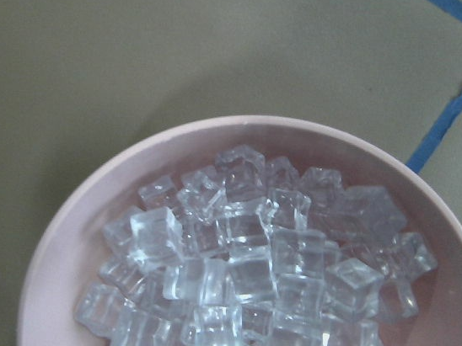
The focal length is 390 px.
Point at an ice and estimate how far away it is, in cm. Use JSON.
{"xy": [98, 309], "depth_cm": 21.0}
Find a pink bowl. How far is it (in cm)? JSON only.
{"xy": [70, 254], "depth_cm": 19.4}
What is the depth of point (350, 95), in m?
0.247
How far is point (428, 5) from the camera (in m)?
0.240
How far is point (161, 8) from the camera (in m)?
0.250
